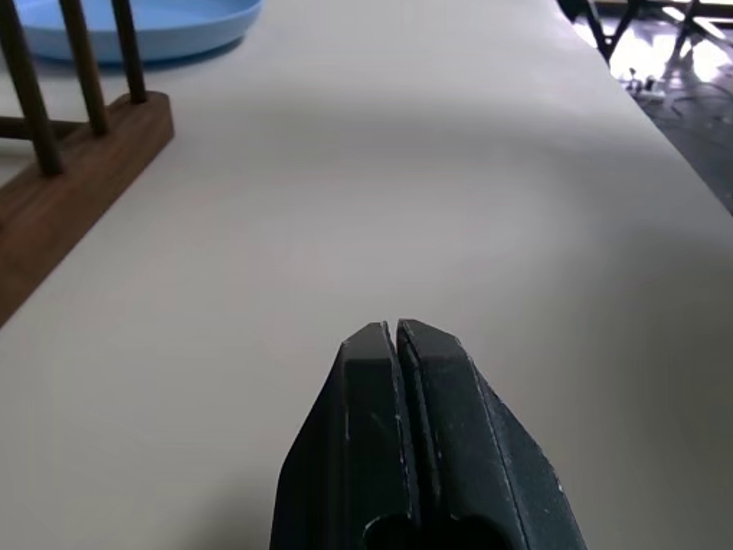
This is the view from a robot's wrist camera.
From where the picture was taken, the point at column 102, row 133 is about 0.236 metres away.
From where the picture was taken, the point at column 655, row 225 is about 0.236 metres away.
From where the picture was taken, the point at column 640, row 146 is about 0.302 metres away.
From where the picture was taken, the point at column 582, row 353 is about 0.170 metres away.
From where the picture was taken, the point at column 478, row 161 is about 0.274 metres away.
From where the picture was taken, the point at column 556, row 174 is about 0.269 metres away.
